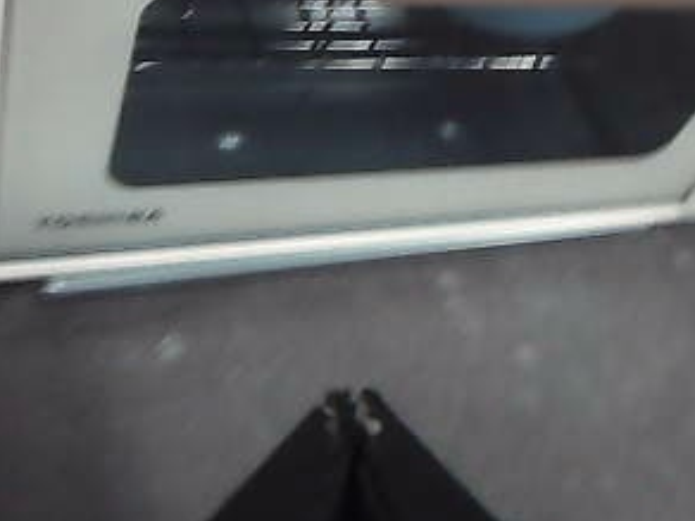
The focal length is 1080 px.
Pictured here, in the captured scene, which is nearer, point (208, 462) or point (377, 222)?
point (208, 462)

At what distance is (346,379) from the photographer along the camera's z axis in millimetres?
422

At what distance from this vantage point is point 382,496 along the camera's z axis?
0.102 meters

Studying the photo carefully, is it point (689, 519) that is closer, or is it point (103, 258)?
point (103, 258)

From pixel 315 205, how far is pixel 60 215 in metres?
0.093

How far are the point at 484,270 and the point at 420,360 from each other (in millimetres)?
61

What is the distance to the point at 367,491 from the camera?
0.344ft

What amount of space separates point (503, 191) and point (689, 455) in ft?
0.440

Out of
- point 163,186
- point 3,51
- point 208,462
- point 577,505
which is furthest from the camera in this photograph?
point 577,505

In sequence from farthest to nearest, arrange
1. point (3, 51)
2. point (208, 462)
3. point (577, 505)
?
point (577, 505) > point (208, 462) > point (3, 51)

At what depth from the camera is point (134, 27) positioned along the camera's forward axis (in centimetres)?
28.8

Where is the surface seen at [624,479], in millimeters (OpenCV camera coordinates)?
(110, 86, 433)

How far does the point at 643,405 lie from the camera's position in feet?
1.498

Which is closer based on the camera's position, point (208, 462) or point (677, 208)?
point (208, 462)

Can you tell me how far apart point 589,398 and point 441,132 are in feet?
0.449

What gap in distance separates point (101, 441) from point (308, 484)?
0.288 metres

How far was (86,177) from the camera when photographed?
1.115 ft

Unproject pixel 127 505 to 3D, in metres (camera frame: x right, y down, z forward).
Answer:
(-0.074, 0.082, 0.367)

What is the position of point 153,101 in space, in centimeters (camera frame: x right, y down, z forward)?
(-5.8, -4.7, 31.9)

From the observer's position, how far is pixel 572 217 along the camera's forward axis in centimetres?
46.3

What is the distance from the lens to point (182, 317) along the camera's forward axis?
1.363 feet

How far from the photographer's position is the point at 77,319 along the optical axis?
40.1 centimetres

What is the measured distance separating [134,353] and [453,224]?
137 millimetres
